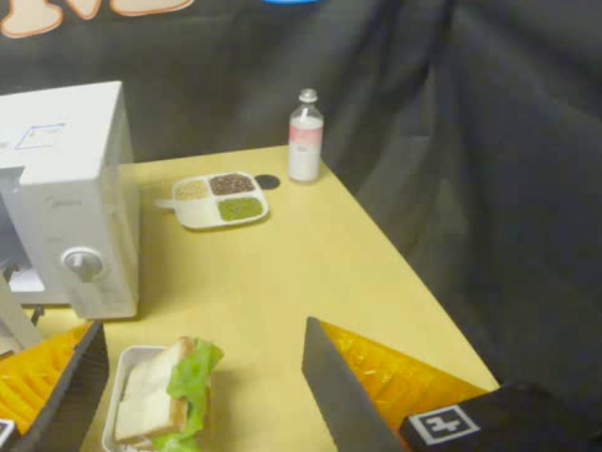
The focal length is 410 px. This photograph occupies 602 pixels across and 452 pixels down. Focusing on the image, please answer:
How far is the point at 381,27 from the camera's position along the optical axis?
760 mm

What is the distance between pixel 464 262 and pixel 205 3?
916 millimetres

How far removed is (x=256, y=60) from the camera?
72.2 cm

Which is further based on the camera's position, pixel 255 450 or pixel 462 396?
pixel 255 450

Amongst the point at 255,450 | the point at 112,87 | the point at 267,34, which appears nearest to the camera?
the point at 255,450

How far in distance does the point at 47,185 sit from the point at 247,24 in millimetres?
548

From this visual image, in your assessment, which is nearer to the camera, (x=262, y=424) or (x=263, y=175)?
(x=262, y=424)

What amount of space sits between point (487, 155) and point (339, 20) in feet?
1.55

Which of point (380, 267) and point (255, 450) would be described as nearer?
point (255, 450)

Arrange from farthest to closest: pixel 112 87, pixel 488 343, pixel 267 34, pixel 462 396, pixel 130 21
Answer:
pixel 488 343
pixel 267 34
pixel 130 21
pixel 112 87
pixel 462 396

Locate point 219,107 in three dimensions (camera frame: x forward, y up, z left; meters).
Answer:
(0.763, 0.272, 0.161)

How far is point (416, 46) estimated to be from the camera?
0.81 meters

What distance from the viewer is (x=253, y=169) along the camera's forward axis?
0.79 metres

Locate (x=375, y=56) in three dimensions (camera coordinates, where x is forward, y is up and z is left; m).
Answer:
(0.803, 0.410, -0.184)

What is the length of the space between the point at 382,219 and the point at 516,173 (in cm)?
41.4

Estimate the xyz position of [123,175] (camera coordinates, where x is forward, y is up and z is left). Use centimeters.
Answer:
(46.9, 7.0, 22.5)

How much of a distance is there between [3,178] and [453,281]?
3.434 feet

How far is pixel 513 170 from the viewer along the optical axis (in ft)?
2.58

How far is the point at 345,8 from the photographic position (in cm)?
69.8

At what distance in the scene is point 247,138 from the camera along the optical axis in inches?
32.83

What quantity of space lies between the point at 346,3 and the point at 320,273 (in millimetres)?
595

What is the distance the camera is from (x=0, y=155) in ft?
1.06

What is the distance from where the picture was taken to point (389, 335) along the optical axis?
0.49m
